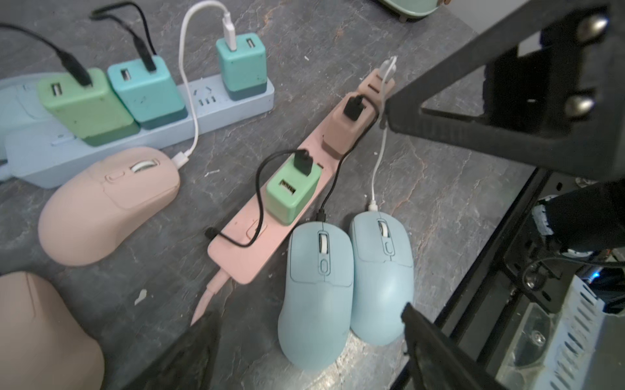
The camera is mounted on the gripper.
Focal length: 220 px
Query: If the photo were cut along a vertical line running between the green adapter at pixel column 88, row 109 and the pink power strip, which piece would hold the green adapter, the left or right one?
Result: left
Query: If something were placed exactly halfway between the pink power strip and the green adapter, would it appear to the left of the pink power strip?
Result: yes
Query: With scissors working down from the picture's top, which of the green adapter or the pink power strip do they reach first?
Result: the green adapter
